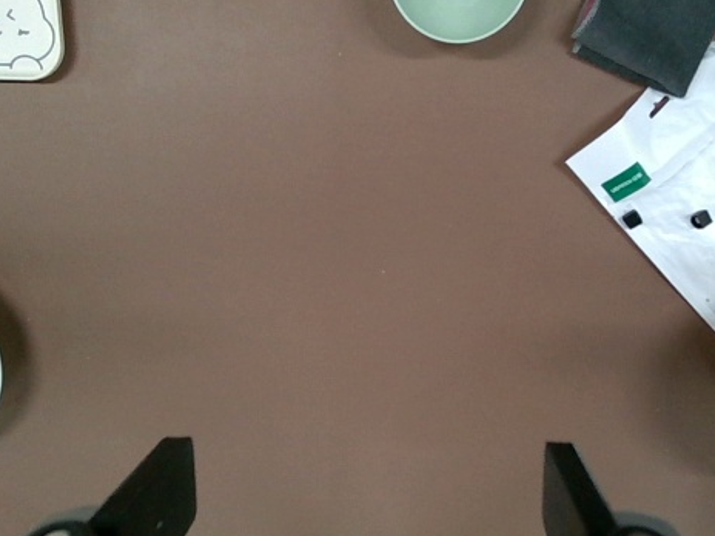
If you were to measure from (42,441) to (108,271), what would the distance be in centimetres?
21.6

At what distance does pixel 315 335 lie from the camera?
628 millimetres

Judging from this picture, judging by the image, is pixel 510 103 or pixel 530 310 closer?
pixel 510 103

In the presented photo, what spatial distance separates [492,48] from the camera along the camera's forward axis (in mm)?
537

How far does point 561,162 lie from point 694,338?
228 mm

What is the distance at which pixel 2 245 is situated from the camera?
646 millimetres

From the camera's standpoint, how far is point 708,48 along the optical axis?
1.667ft

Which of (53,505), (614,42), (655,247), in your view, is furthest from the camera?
(53,505)

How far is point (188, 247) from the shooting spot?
24.47 inches

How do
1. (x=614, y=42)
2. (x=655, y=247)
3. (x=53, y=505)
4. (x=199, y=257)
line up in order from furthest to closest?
(x=53, y=505) → (x=199, y=257) → (x=655, y=247) → (x=614, y=42)

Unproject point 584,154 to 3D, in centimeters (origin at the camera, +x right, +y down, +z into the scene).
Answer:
(21.4, -10.7, 53.9)

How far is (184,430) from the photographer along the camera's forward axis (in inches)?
26.52

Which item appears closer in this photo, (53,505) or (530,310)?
(530,310)

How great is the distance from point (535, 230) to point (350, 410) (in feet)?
0.89

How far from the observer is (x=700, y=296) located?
0.56 meters

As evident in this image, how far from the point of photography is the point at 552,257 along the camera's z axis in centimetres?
57.8

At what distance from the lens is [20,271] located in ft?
2.14

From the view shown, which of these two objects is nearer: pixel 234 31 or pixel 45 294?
pixel 234 31

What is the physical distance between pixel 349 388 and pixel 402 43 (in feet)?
1.16

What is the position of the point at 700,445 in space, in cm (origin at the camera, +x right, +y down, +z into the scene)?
(36.3, 18.9, 60.6)

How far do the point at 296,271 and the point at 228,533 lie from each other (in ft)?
1.04

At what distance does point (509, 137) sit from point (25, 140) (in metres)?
0.48

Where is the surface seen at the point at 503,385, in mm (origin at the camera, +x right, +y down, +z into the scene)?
(152, 123, 617)
